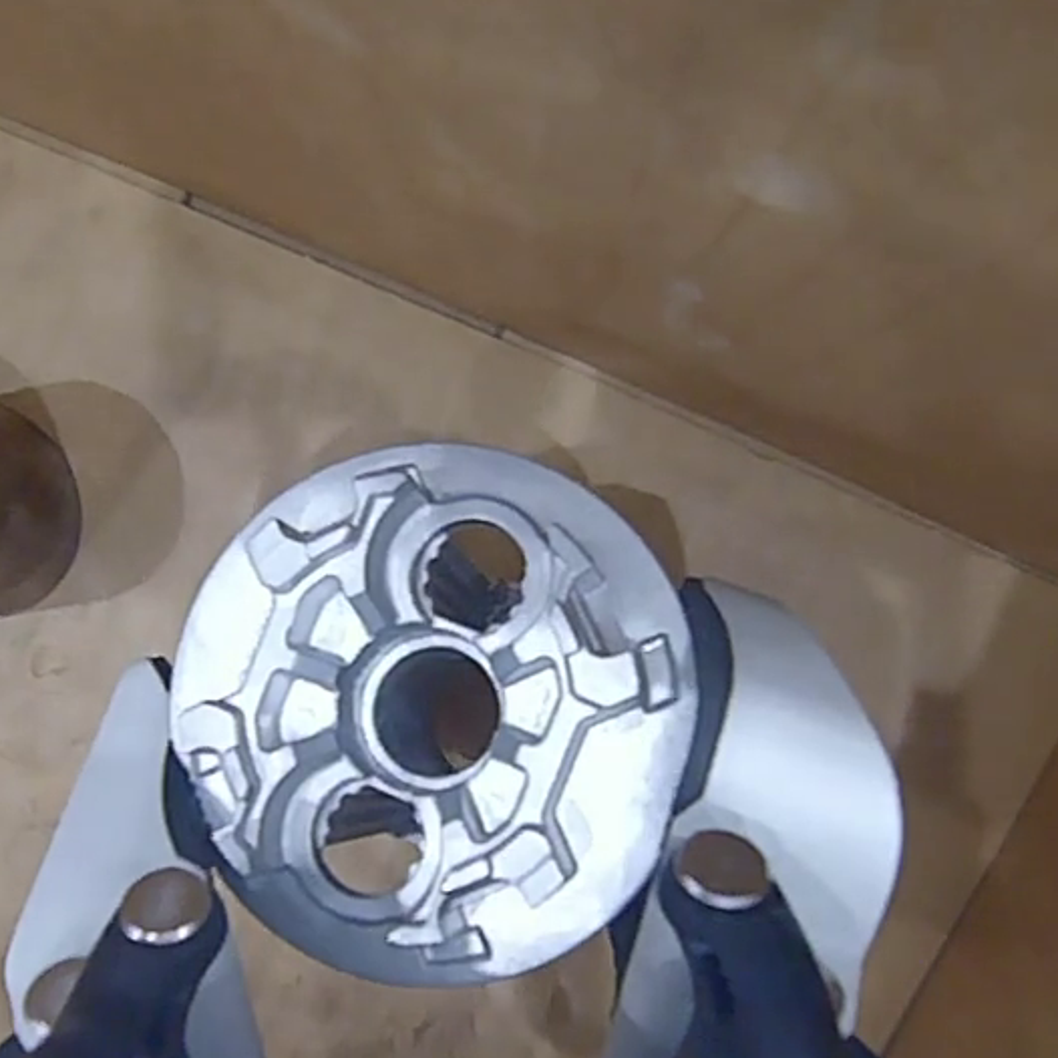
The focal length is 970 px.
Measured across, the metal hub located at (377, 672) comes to 0.053 m.
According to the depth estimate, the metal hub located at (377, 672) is 0.100 m from the camera.
